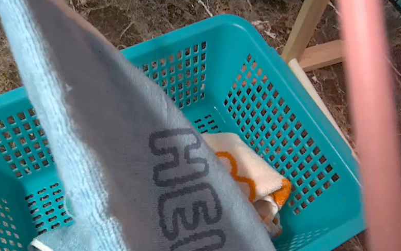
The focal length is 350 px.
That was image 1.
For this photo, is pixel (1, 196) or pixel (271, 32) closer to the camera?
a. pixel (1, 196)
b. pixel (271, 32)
a. pixel (1, 196)
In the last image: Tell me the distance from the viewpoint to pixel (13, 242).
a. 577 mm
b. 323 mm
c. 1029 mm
b. 323 mm
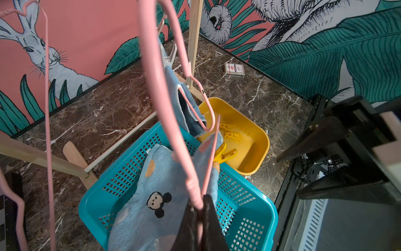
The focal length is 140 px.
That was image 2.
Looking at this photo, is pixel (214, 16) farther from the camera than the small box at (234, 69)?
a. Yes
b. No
a. Yes
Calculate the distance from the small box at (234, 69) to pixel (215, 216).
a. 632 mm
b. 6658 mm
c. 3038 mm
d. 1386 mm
a. 632 mm
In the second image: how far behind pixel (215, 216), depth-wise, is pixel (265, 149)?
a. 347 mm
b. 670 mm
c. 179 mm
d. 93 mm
a. 347 mm
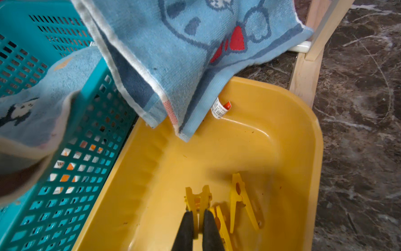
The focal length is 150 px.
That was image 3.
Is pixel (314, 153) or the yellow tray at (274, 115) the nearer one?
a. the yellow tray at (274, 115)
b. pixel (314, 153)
b. pixel (314, 153)
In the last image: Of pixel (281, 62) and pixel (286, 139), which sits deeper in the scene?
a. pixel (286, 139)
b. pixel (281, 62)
b. pixel (281, 62)
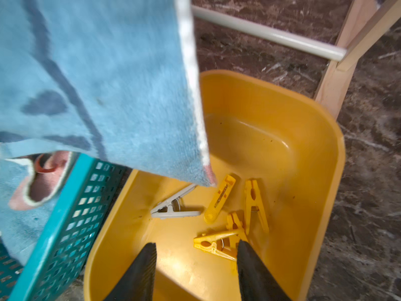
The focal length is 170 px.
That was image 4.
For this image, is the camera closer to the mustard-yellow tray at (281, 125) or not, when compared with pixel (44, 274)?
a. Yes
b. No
b. No
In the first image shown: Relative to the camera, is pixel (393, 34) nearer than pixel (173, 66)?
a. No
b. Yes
a. No
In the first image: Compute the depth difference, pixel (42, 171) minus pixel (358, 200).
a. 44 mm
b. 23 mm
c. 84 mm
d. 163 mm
c. 84 mm
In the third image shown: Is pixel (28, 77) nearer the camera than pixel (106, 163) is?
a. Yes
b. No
b. No
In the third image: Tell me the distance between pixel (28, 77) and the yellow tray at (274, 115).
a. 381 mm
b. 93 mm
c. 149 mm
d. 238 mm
a. 381 mm
